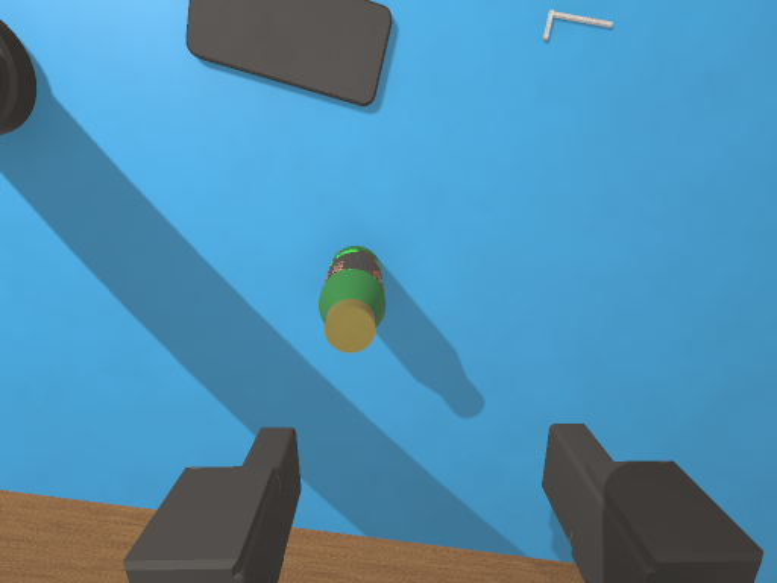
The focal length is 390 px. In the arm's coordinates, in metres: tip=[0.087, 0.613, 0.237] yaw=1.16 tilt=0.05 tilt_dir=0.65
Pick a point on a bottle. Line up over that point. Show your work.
Bottle: at (352, 299)
Where the gripper would land: (384, 257)
Offset right in the image: about -0.024 m
Offset up in the image: about 0.004 m
Image right, in the arm's axes = (cos(yaw), sin(yaw)) = (cos(1.16), sin(1.16)) = (0.399, 0.917)
Image up, in the arm's axes = (-sin(yaw), cos(yaw)) = (-0.917, 0.399)
Move = offset right * image right + offset up * image up = -0.024 * (0.399, 0.917) + 0.004 * (-0.917, 0.399) = (-0.013, -0.020) m
Target = tip + move = (0.087, 0.613) + (-0.013, -0.020) = (0.074, 0.593) m
Distance to move = sqrt((-0.013)^2 + (-0.020)^2) = 0.024 m
Lined up before the move (within 0.02 m)? 0.024 >= 0.02, so no
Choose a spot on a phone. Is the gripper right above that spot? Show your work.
Phone: at (296, 41)
Where the gripper would land: (384, 257)
Offset right in the image: about -0.064 m
Offset up in the image: about 0.166 m
Image right, in the arm's axes = (cos(yaw), sin(yaw)) = (cos(1.16), sin(1.16)) = (0.399, 0.917)
Image up, in the arm's axes = (-sin(yaw), cos(yaw)) = (-0.917, 0.399)
Move = offset right * image right + offset up * image up = -0.064 * (0.399, 0.917) + 0.166 * (-0.917, 0.399) = (-0.178, 0.008) m
Target = tip + move = (0.087, 0.613) + (-0.178, 0.008) = (-0.091, 0.621) m
Distance to move = sqrt((-0.178)^2 + 0.008^2) = 0.178 m
Lined up (within 0.02 m)? 0.178 >= 0.02, so no
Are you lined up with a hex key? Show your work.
Hex key: at (572, 18)
Where the gripper would land: (384, 257)
Offset right in the image: about 0.145 m
Offset up in the image: about 0.184 m
Image right, in the arm's axes = (cos(yaw), sin(yaw)) = (cos(1.16), sin(1.16)) = (0.399, 0.917)
Image up, in the arm's axes = (-sin(yaw), cos(yaw)) = (-0.917, 0.399)
Move = offset right * image right + offset up * image up = 0.145 * (0.399, 0.917) + 0.184 * (-0.917, 0.399) = (-0.111, 0.206) m
Target = tip + move = (0.087, 0.613) + (-0.111, 0.206) = (-0.024, 0.819) m
Distance to move = sqrt((-0.111)^2 + 0.206^2) = 0.234 m
Lined up (within 0.02 m)? 0.234 >= 0.02, so no
